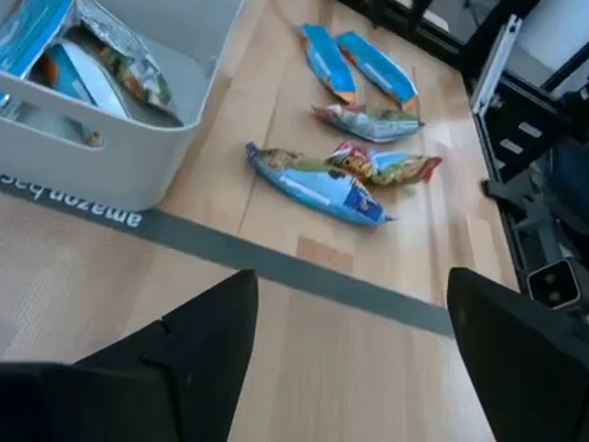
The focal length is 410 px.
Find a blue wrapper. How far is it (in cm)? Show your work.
Location: (314, 182)
Edge pixels: (246, 151), (390, 218)
Apparent size = √((390 - 246)² + (218 - 151)²) = 159 px
True size ≈ 12.4 cm
Depth = focal length · true size / apparent size = 410 · 12.4 / 159 = 32.0 cm
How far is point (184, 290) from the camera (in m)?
0.240
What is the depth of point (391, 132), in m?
0.429
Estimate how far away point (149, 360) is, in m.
0.061
